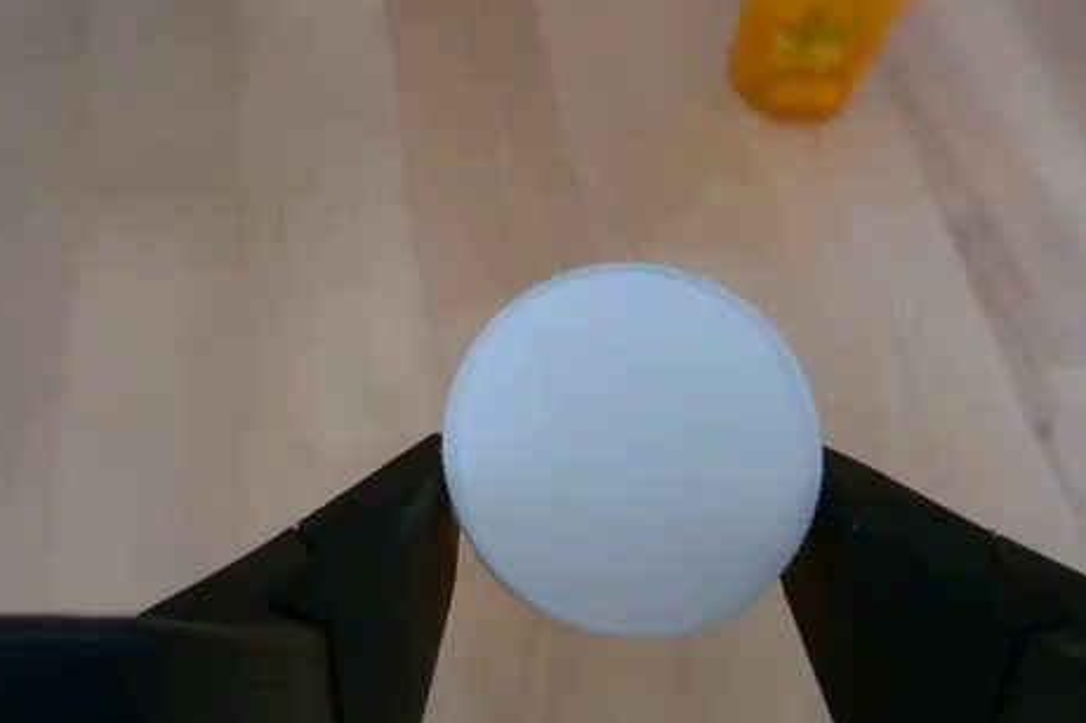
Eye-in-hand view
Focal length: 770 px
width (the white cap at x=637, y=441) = 4 centimeters
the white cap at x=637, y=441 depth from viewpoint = 9 centimeters
